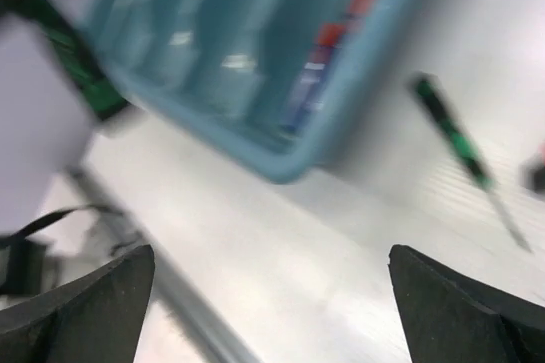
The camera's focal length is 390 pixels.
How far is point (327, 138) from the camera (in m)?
0.257
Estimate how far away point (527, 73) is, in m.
0.266
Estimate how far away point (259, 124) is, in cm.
37.3
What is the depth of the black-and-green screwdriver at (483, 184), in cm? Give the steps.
Physical size ≈ 15.2 cm
Edges: (416, 76), (523, 248)
Apparent size = sqrt((523 - 416)^2 + (248 - 76)^2) = 203 px
Depth = focal length * physical size / apparent size = 390 * 15.2 / 203 = 29.2 cm
